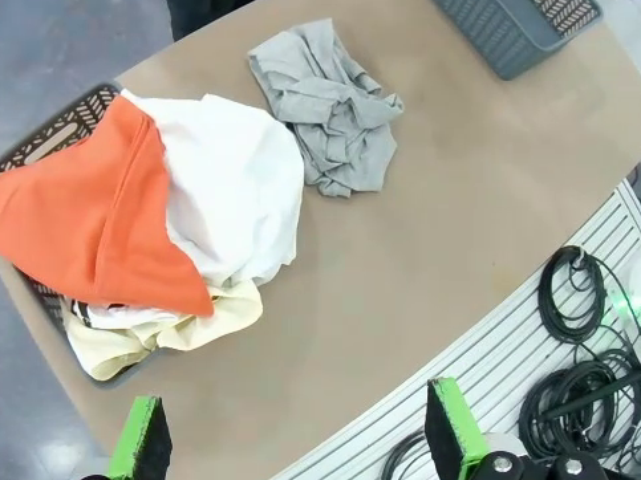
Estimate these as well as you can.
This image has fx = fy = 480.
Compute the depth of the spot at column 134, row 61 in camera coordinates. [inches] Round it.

61 inches.

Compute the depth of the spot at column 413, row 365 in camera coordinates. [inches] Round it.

25 inches.

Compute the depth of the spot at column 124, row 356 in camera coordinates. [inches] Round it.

18 inches.

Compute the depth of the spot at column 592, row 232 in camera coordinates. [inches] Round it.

35 inches.

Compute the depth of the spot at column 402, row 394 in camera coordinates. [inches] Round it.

30 inches.

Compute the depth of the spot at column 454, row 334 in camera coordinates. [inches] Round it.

26 inches.

